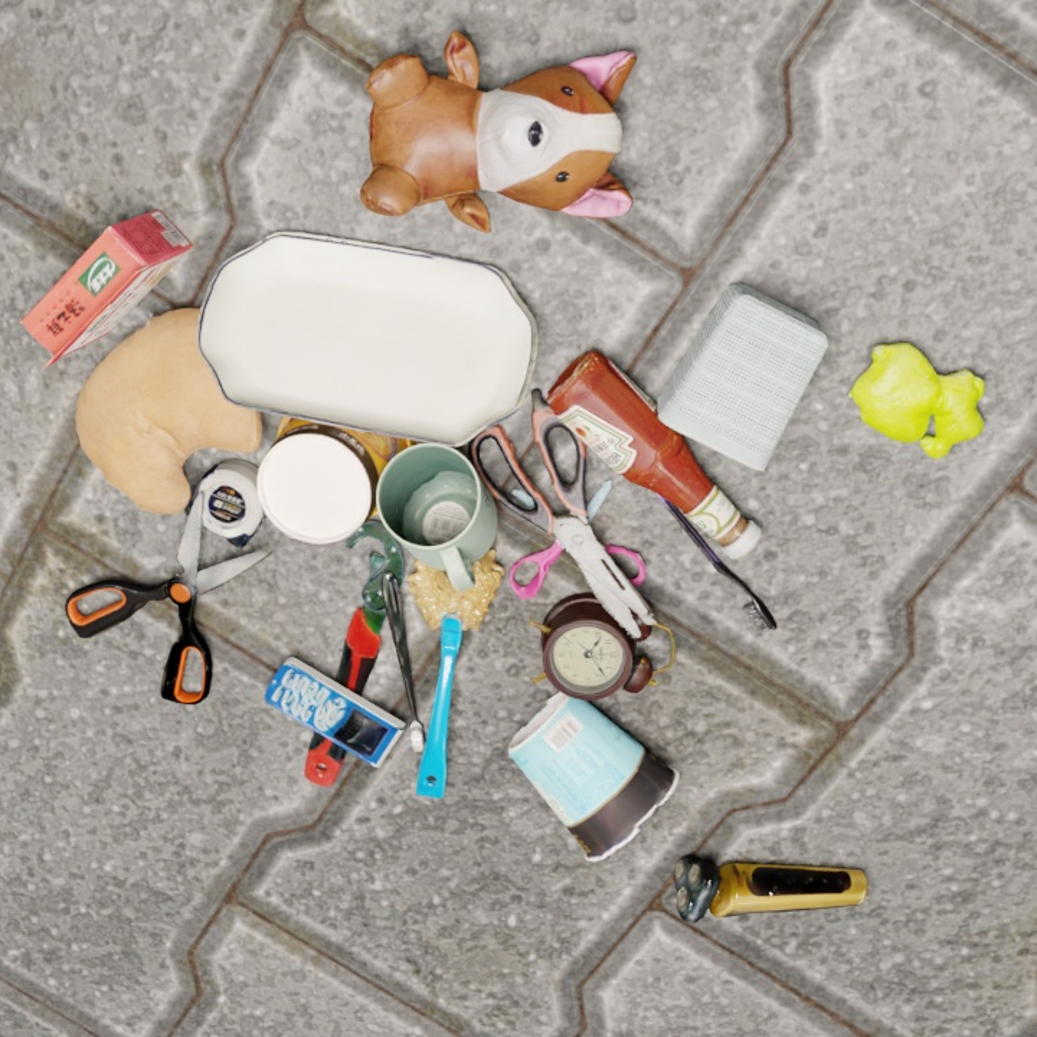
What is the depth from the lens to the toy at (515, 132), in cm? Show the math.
Opposite edges: (368, 131), (622, 131)
Real size across the line of sight ≈ 18.5 cm
Size in pixels = 622 - 368 = 254 px
Focal length ≈ 1320 px
Depth = focal length * real size / size in pixels = 1320 * 18.5 / 254 = 96.1 cm
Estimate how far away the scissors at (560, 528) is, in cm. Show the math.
Opposite edges: (536, 413), (632, 639)
Real size across the line of sight ≈ 20.1 cm
Size in pixels = sqrt((632 - 536)^2 + (639 - 413)^2) = 246 px
Depth = focal length * real size / size in pixels = 1320 * 20.1 / 246 = 107.9 cm
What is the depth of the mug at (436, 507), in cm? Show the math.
Opposite edges: (385, 466), (493, 546)
Real size across the line of sight ≈ 10.7 cm
Size in pixels = sqrt((493 - 385)^2 + (546 - 466)^2) = 134 px
Depth = focal length * real size / size in pixels = 1320 * 10.7 / 134 = 105.4 cm
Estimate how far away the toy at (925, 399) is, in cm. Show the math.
Opposite edges: (859, 375), (981, 431)
Real size across the line of sight ≈ 10.3 cm
Size in pixels = sqrt((981 - 859)^2 + (431 - 375)^2) = 134 px
Depth = focal length * real size / size in pixels = 1320 * 10.3 / 134 = 101.5 cm
